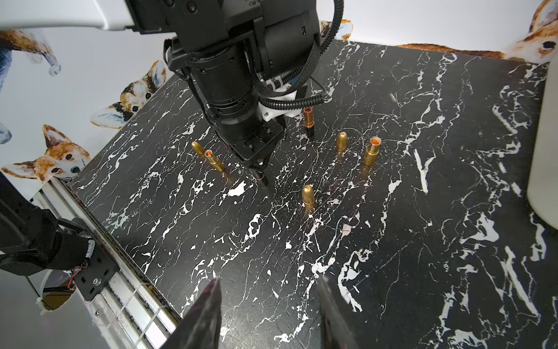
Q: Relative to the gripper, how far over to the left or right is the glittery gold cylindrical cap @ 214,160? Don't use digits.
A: Left by twelve centimetres.
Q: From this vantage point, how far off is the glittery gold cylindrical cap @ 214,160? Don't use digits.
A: Forty centimetres.
